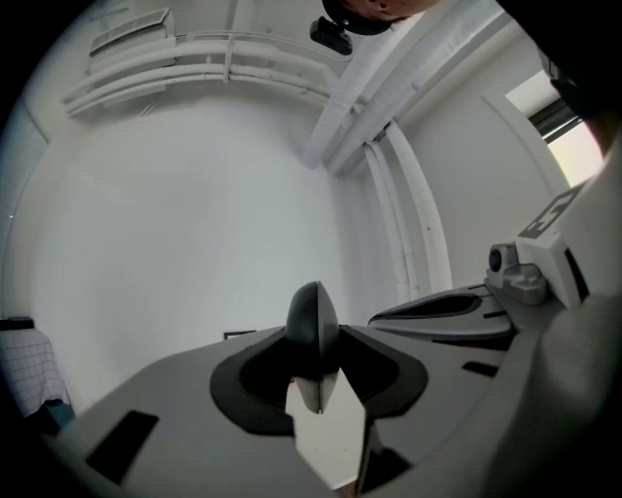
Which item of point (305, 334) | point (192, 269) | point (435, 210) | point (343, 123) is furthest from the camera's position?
point (343, 123)

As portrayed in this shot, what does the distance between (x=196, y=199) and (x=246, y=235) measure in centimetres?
36.1

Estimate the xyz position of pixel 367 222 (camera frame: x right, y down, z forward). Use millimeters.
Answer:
(424, -218, 1070)

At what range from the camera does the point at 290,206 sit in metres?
0.860

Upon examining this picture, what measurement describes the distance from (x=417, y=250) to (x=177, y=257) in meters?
1.136

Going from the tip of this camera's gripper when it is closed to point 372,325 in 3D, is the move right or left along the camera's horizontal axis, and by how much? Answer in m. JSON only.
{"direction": "right", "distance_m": 0.045}

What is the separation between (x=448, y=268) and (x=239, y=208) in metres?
1.025

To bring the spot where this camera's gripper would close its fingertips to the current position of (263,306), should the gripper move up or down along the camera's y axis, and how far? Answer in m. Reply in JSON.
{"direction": "down", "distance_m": 0.222}

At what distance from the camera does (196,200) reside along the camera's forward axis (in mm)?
661

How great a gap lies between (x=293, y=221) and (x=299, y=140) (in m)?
0.769

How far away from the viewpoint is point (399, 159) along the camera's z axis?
608 mm

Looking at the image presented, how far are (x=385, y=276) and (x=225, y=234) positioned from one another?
1.028 meters

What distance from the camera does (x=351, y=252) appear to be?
94.1 centimetres

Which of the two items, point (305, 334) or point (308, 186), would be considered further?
point (308, 186)

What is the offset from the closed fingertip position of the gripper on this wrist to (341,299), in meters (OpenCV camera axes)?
(0.165, 0.233, 0.723)

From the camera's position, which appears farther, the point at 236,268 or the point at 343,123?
the point at 343,123

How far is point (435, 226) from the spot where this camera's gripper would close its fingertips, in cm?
63.9

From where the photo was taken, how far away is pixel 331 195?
1.003 m

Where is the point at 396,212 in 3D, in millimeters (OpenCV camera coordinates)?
(417, -191, 662)

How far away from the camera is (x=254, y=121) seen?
0.942m

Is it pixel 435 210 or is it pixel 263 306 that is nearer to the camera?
pixel 435 210

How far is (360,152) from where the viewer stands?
3.033ft

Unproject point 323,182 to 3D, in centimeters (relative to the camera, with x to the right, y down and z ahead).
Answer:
(7.9, -49.9, 100.8)

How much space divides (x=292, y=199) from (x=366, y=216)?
0.587 meters

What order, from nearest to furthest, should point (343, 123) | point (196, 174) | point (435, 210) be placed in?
point (435, 210), point (196, 174), point (343, 123)

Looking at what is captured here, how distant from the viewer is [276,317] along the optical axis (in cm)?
68.0

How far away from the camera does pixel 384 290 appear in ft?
3.172
